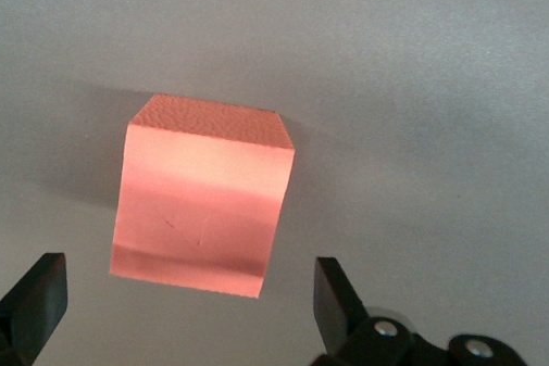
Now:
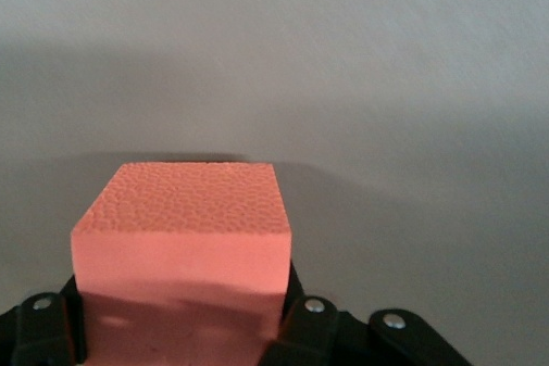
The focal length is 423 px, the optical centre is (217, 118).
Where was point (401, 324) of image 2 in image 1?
on the gripper
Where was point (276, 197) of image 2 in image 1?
moved
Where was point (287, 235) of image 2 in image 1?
moved
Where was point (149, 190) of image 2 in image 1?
moved
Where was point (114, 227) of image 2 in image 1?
moved
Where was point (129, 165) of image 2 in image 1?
moved
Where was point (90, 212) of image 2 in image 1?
moved
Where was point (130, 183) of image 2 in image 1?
moved
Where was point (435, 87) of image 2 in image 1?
out of view
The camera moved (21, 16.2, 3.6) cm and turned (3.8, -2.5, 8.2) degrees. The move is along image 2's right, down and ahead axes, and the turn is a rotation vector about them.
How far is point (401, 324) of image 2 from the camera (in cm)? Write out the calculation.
In image 1: it moves with the camera, so can't triangulate
Depth by eye ≈ 10.3 cm
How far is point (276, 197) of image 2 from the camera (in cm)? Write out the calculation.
In image 1: it moved, so can't triangulate
Depth by eye ≈ 14.3 cm
